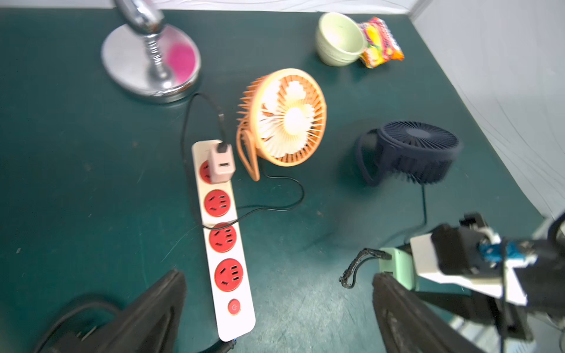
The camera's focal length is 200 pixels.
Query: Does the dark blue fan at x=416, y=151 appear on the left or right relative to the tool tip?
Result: Easy: right.
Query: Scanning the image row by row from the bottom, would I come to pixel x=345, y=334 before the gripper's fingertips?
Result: Yes.
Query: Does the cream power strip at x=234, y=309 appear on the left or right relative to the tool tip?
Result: Easy: left.
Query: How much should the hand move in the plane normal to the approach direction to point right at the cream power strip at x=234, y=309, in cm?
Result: You'd move 5.5cm left and 16.0cm down.
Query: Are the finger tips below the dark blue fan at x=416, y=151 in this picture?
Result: Yes.
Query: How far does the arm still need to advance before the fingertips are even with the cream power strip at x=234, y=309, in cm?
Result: 8.1cm from the fingertips.
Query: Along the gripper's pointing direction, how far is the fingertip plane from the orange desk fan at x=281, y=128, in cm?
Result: About 21.0cm along the axis.
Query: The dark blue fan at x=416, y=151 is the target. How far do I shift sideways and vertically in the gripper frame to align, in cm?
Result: Move the gripper 22.0cm right and 2.9cm down.
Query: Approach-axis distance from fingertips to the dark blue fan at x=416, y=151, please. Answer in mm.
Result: 235mm more.
